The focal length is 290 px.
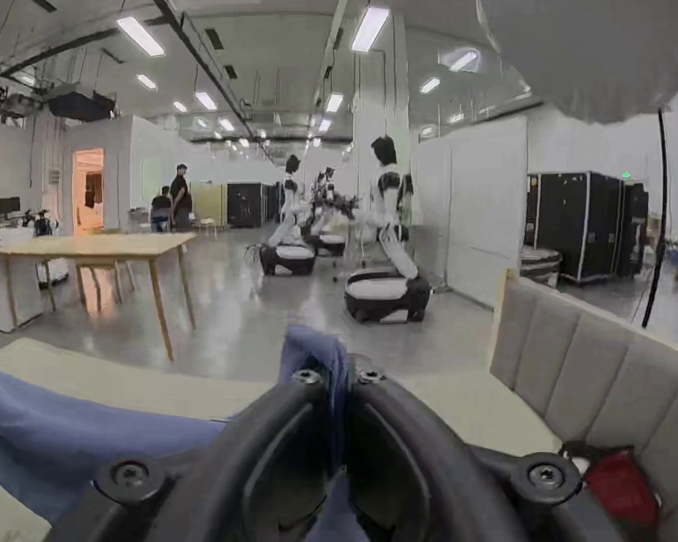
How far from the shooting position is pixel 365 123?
522.6 cm

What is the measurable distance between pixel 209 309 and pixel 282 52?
22.463 feet

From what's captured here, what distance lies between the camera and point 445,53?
18.246ft

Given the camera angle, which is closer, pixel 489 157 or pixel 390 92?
pixel 489 157

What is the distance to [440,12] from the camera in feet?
13.06

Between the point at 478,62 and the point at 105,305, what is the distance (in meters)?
9.06

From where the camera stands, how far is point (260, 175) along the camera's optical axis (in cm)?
750.5

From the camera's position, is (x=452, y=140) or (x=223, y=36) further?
(x=223, y=36)

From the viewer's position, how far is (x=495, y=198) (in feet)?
7.50

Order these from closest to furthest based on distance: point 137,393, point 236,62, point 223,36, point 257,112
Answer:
point 137,393 < point 223,36 < point 236,62 < point 257,112

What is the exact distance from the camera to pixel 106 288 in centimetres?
280.5

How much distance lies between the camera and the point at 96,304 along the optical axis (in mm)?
2340

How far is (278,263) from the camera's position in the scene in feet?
11.65

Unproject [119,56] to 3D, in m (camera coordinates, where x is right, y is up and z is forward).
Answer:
(-5.908, 5.440, 4.702)

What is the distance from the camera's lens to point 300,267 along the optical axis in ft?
11.95

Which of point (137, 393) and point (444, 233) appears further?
point (444, 233)

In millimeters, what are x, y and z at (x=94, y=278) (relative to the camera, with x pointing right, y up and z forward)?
(-2867, -183, 2640)

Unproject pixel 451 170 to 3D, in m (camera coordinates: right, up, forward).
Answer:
(1.206, 1.046, 2.807)

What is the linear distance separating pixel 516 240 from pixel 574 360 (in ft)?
6.17

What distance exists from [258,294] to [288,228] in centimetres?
98.6

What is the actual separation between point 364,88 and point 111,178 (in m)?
6.12

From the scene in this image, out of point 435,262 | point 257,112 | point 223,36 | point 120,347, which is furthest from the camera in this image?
point 257,112

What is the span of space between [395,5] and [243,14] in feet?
10.44
